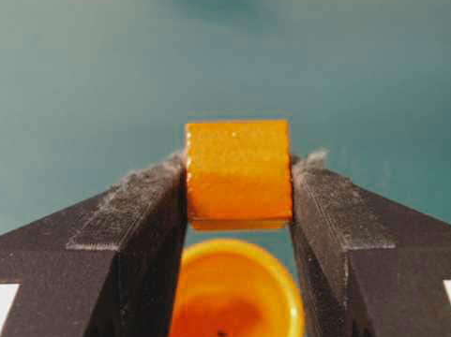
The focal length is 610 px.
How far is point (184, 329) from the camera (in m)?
0.280
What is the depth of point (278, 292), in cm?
24.8
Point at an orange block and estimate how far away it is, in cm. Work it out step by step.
Position in the image: (236, 171)
Edges: (236, 121), (240, 230)
Span in the image = √((240 − 236)² + (230 − 121)²) = 109 px
Actual span ≈ 2.8 cm
Distance = focal length × actual span ÷ span in the image = 610 × 2.8 ÷ 109 = 15.7 cm
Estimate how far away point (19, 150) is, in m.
0.323
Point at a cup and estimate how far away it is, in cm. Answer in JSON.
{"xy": [233, 298], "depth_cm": 28.4}
